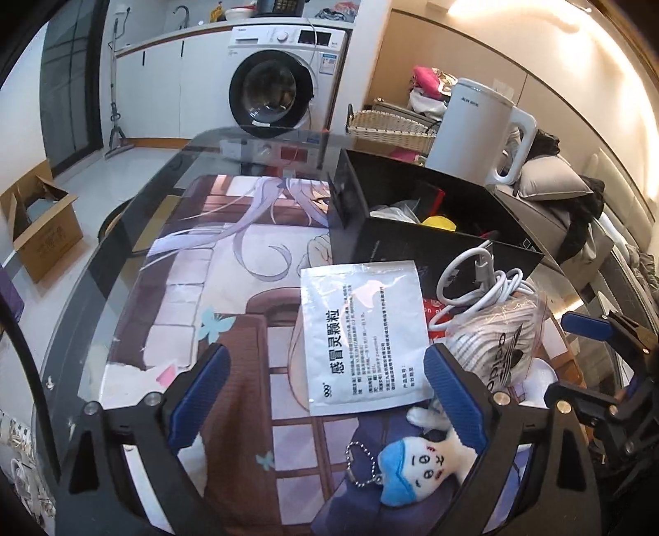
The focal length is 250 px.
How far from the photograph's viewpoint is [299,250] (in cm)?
21.3

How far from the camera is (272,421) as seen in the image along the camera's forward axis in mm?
116

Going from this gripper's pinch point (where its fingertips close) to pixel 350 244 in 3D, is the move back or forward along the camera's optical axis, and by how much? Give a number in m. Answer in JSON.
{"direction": "forward", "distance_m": 0.026}

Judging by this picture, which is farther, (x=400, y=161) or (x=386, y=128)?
(x=386, y=128)

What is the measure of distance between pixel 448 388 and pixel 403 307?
6.3 centimetres

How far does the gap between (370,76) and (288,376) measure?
4.346 feet

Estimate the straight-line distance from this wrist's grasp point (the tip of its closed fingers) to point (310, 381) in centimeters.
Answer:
2.8

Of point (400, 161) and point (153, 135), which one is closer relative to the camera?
point (400, 161)

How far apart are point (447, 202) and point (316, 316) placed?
20.1 centimetres

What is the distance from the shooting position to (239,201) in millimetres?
251

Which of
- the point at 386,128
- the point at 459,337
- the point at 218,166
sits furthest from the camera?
the point at 386,128

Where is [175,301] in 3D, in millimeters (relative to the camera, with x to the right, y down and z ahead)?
(-107, 19, 154)

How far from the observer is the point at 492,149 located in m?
0.37

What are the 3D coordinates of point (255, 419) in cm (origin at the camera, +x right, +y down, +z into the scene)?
(-3.9, 7.7, 11.5)

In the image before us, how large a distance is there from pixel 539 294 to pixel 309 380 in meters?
0.18

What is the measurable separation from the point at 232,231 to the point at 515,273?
242mm

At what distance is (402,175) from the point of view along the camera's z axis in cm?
23.2

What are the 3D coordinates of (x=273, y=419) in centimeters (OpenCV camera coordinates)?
(-2.9, 7.8, 11.7)

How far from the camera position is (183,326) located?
143mm

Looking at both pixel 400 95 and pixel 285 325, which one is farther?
pixel 400 95

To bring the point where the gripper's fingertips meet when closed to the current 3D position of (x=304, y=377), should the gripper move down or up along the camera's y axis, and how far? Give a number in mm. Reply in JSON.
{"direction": "down", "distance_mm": 25}

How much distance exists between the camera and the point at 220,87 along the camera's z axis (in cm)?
105.7

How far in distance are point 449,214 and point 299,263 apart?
0.18m

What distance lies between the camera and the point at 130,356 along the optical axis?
117mm

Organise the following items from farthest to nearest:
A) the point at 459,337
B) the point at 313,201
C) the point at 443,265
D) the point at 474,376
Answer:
the point at 313,201
the point at 443,265
the point at 459,337
the point at 474,376

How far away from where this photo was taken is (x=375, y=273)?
0.15 m

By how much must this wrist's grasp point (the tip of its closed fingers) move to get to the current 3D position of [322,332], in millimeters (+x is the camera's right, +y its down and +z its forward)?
(-3, -1, 11)
